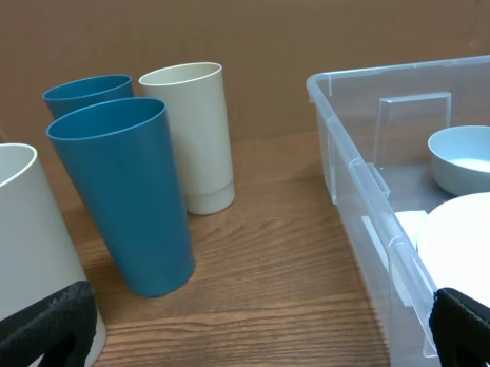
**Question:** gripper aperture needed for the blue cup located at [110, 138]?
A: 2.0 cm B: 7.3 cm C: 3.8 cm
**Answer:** B

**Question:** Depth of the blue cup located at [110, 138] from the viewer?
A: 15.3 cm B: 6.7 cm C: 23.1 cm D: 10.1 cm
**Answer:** C

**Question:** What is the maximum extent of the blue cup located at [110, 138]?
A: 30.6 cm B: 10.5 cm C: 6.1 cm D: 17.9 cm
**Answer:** D

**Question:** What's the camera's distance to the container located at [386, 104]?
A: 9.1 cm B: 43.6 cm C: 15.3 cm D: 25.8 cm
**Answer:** B

